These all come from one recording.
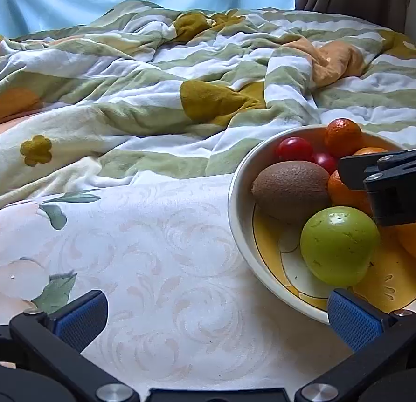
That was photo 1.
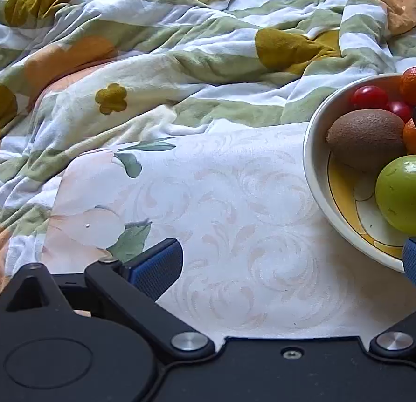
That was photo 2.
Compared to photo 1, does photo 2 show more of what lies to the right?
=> no
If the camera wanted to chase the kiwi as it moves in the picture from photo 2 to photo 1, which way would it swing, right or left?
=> left
